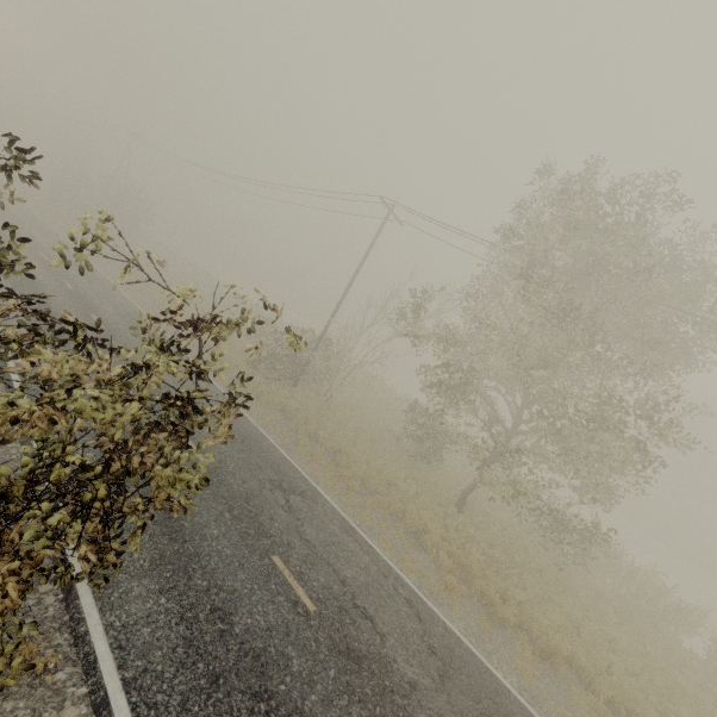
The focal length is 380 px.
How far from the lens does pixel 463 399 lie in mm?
15096

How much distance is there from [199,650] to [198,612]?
664mm

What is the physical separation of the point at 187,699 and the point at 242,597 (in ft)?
6.38

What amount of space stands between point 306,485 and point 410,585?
14.2ft

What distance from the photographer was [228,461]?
11482mm

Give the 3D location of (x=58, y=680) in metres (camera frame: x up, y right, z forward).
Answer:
(-4.28, -3.97, 5.04)

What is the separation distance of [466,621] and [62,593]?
941 cm

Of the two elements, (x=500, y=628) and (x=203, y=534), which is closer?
(x=203, y=534)

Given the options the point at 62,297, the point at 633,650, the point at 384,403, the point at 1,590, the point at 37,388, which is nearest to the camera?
the point at 1,590

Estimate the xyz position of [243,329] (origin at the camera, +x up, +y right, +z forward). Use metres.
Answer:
(2.37, -9.58, 31.66)

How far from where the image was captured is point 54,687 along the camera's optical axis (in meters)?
4.95

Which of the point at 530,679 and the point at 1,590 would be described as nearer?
the point at 1,590

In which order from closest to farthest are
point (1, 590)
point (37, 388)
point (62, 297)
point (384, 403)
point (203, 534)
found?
point (1, 590) < point (203, 534) < point (37, 388) < point (62, 297) < point (384, 403)

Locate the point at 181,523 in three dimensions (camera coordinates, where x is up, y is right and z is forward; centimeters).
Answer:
(-361, -386, 830)

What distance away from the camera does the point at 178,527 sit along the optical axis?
321 inches

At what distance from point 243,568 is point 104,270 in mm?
27401

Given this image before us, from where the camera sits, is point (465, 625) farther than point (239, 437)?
No

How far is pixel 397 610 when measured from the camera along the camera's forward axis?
9.08 meters

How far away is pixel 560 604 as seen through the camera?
13.5 metres

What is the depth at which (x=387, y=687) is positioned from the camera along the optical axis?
275 inches

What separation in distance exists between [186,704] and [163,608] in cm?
154

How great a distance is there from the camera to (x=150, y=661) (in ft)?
18.4

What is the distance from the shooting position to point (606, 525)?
3135 cm
